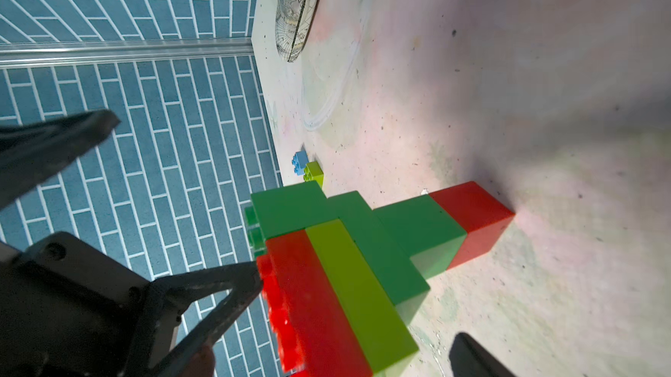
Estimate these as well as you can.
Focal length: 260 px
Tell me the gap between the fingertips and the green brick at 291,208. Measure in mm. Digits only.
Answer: 60
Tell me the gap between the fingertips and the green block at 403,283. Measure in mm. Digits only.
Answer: 39
